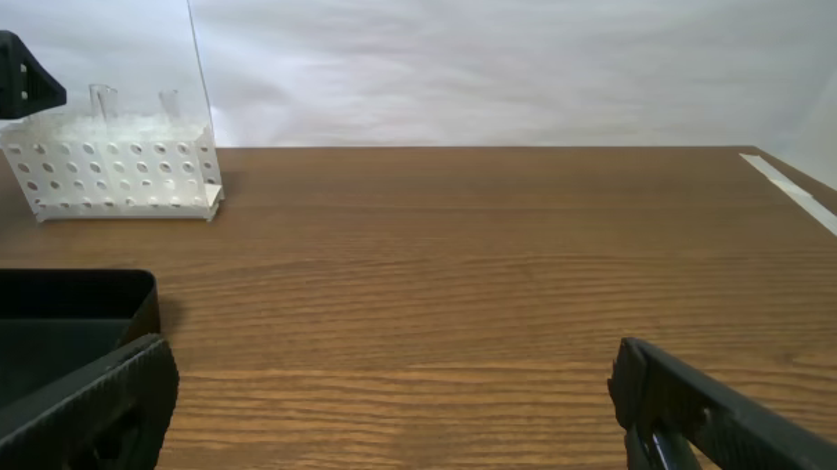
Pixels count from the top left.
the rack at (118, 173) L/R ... left
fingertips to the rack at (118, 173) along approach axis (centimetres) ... 29.7
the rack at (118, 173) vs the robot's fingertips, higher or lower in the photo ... higher
